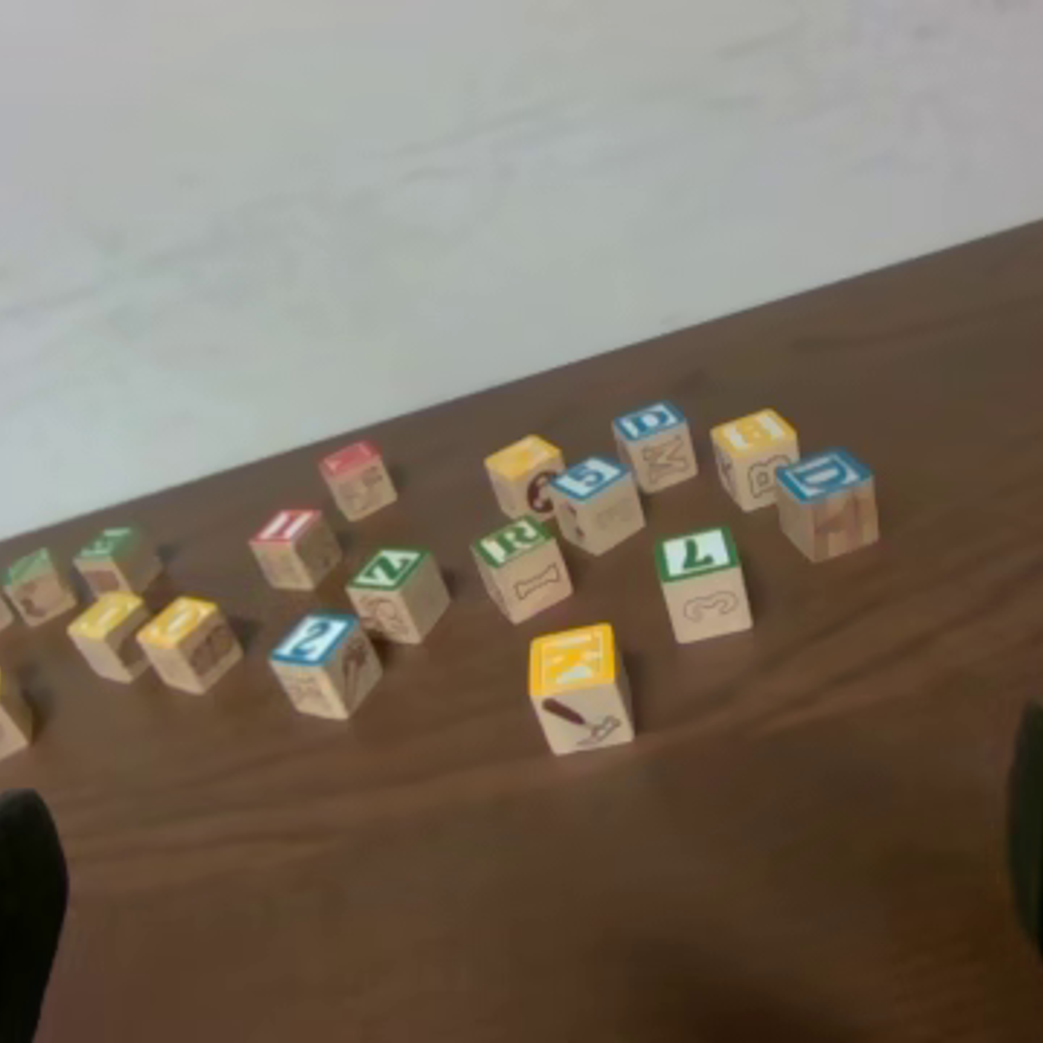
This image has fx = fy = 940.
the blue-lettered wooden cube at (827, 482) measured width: 1.5 in
